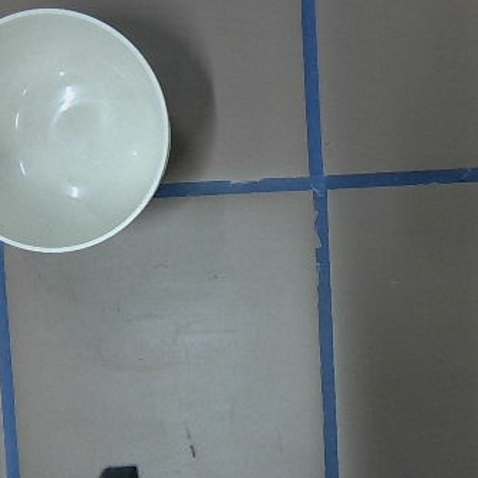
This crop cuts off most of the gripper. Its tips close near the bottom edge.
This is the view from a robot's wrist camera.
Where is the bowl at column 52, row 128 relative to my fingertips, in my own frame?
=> It's 18.2 centimetres left, 10.2 centimetres up and 32.8 centimetres forward.
